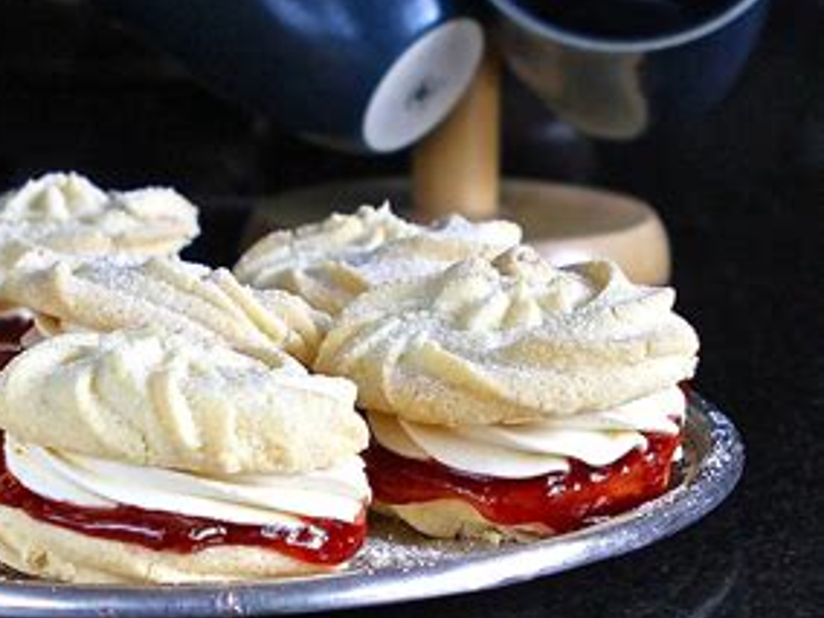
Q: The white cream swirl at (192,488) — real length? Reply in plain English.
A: The estimate for the length of the white cream swirl at (192,488) is 6.2 centimetres.
